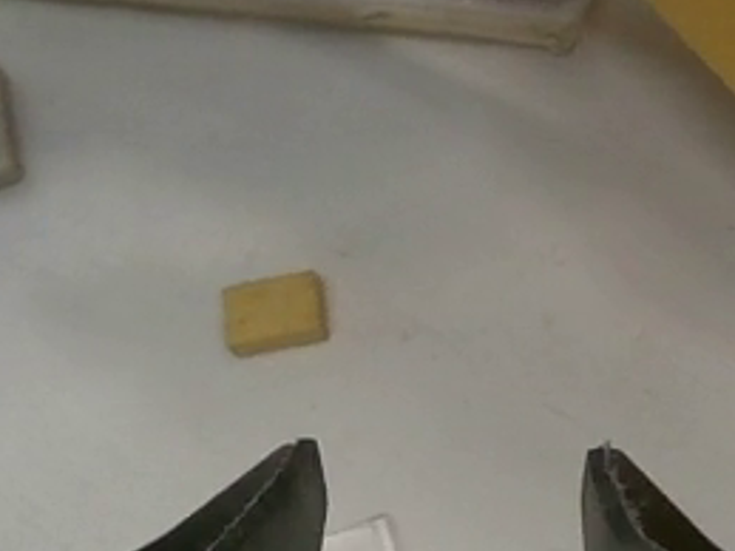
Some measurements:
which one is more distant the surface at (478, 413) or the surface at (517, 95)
the surface at (517, 95)

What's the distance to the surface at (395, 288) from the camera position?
37.9cm

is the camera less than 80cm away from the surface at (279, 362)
yes

